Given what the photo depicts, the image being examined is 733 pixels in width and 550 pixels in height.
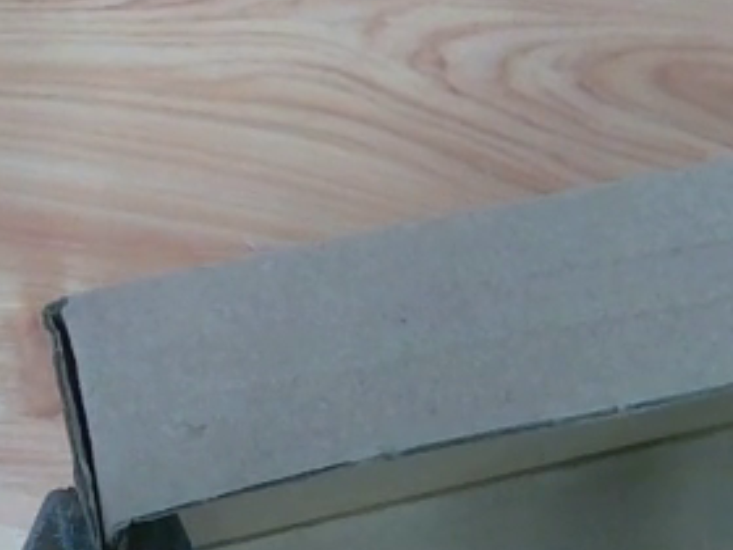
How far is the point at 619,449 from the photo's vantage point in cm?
25.6

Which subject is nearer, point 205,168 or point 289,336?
point 289,336

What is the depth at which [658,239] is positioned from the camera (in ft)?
0.470

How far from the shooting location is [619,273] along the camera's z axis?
0.461 feet

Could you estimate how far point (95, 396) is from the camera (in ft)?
0.401

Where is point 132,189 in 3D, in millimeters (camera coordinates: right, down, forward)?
(-56, -20, 266)

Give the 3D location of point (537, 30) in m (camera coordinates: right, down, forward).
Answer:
(0.038, -0.057, 0.290)

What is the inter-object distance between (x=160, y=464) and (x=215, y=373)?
0.012 metres

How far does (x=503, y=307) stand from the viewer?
0.448 ft

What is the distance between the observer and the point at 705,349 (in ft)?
0.459

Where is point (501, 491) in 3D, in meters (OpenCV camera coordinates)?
(0.028, 0.047, 0.250)

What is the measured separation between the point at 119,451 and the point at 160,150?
15.8 centimetres

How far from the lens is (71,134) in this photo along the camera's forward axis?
268 millimetres

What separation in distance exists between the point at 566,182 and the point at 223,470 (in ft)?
0.566

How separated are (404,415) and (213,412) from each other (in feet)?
0.070

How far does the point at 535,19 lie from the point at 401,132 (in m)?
0.043

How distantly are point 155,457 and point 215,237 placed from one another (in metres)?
0.147

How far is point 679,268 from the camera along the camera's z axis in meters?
0.143

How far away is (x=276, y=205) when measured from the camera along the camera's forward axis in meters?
0.269
